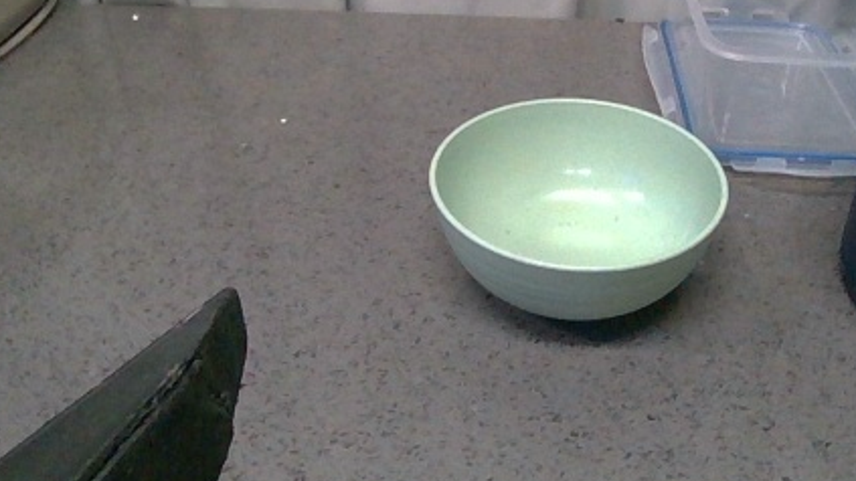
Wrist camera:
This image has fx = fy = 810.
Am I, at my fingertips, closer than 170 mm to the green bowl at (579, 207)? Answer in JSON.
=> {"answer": false}
